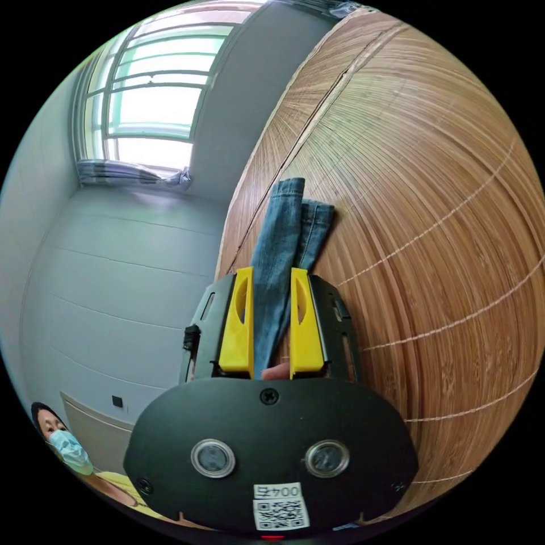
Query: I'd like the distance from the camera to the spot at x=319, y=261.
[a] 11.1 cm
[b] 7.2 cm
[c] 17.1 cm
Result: [c]
